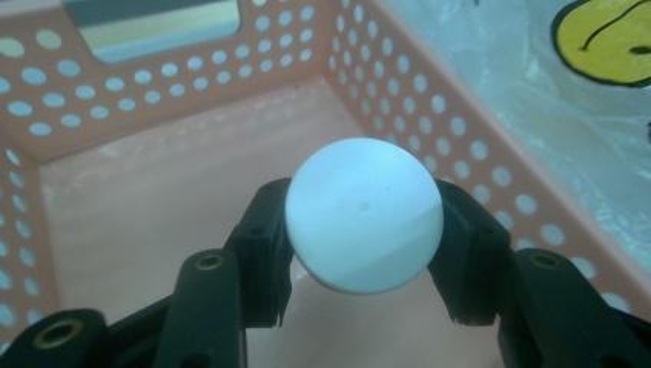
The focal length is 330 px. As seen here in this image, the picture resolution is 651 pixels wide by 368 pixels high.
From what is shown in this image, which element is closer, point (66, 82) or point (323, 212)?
point (323, 212)

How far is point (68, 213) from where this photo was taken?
184 millimetres

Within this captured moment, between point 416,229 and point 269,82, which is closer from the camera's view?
point 416,229

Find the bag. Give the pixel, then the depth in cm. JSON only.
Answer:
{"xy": [553, 108], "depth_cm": 25.1}

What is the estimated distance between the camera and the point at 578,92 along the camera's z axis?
0.846 feet

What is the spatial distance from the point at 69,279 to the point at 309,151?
0.487ft

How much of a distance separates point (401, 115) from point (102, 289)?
0.184m

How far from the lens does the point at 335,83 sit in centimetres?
24.1

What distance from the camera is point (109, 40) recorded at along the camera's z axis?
0.209 metres

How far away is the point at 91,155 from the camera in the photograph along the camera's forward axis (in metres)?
0.201

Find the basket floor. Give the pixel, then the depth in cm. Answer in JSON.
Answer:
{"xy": [154, 221], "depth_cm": 18.7}

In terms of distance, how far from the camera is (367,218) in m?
0.082

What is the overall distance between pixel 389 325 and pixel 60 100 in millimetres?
212

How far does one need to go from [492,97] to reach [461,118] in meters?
0.122

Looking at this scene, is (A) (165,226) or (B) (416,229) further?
(A) (165,226)

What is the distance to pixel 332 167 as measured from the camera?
87 millimetres

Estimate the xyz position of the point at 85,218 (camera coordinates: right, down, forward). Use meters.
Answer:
(-0.134, 0.019, 0.184)

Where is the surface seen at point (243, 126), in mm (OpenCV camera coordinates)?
(-55, -39, 224)

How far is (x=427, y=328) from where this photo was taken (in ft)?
0.575

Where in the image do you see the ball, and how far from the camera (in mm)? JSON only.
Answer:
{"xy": [363, 223], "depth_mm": 82}
